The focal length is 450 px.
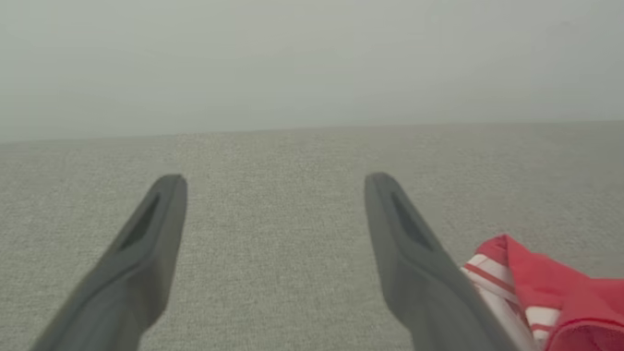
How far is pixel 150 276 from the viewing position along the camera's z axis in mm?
83

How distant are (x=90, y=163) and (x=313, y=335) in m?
0.270

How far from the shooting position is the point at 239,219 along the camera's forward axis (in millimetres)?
325

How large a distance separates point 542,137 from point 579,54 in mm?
329

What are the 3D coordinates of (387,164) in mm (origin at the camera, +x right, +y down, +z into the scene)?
(66, -10, 405)

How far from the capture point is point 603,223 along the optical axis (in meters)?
0.339

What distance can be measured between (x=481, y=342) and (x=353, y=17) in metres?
0.600

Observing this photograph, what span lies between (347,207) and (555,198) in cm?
16.8

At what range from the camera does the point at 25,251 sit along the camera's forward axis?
29.0cm

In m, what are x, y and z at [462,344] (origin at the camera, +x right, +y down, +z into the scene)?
(0.021, 0.024, 0.066)

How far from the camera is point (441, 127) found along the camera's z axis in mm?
496

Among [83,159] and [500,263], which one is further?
[83,159]

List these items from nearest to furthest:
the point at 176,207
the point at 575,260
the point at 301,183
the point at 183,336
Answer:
1. the point at 176,207
2. the point at 183,336
3. the point at 575,260
4. the point at 301,183

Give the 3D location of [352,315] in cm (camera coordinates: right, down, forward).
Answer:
(2.2, 7.7, 25.7)

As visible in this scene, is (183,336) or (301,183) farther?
(301,183)

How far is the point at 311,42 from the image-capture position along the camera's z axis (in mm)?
622

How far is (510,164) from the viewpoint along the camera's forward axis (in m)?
0.413

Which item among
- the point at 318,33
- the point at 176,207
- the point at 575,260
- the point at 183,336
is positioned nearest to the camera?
the point at 176,207

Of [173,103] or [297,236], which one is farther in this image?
[173,103]

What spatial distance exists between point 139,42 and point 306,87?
0.235 metres

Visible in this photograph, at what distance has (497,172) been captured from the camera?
1.320 feet

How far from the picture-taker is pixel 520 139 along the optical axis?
0.462 metres

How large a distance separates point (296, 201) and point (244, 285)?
9.2cm
